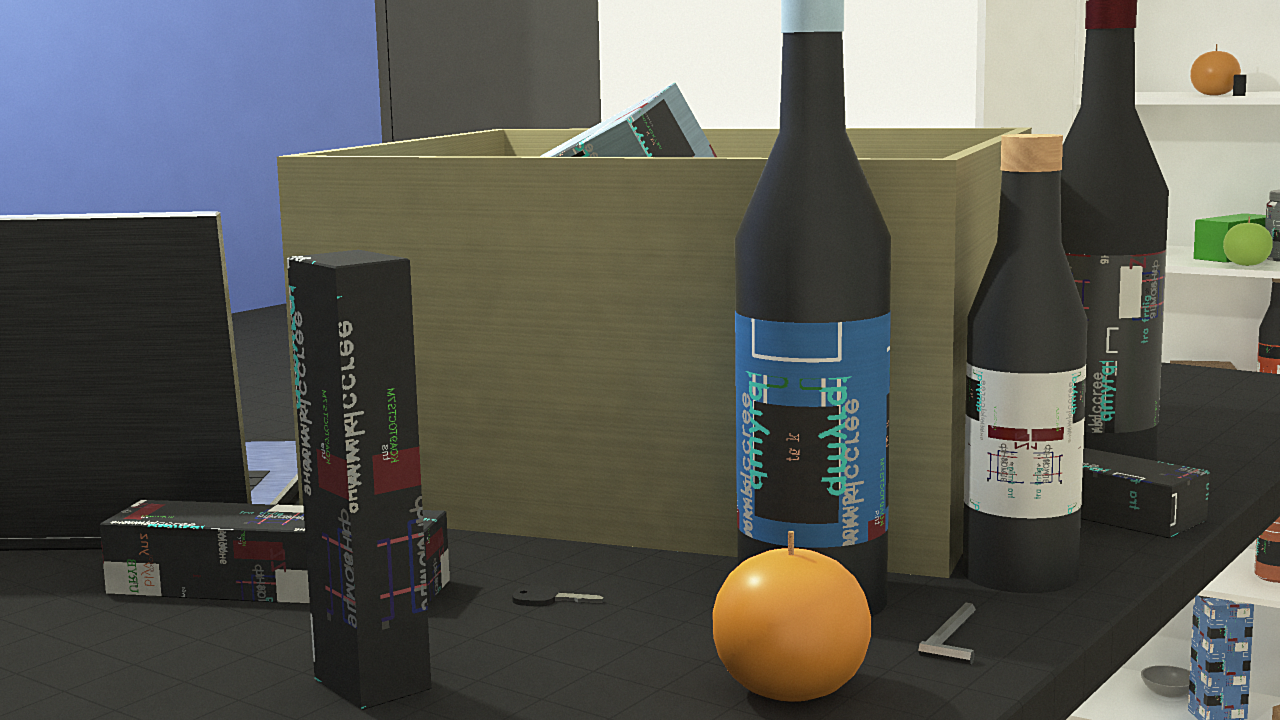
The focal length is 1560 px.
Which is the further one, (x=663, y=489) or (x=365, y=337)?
(x=663, y=489)

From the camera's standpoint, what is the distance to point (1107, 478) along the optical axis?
0.90 m

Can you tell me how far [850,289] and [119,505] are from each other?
0.44m

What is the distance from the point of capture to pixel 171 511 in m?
0.84

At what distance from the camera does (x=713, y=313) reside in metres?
0.84

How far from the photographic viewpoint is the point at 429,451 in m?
0.93

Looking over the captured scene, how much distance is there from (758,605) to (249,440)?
1.996ft

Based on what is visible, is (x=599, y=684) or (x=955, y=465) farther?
(x=955, y=465)

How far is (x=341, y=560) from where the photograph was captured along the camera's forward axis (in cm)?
66.9

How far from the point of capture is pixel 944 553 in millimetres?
824

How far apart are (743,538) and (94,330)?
377mm

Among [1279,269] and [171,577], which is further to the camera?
[1279,269]

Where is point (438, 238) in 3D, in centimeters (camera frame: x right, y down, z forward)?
(-11.6, -7.0, 89.6)

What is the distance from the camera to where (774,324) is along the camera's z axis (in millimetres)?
739

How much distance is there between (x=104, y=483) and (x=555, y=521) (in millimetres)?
258

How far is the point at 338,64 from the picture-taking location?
182.2 centimetres

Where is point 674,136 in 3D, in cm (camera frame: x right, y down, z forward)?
(2.1, -13.6, 95.1)
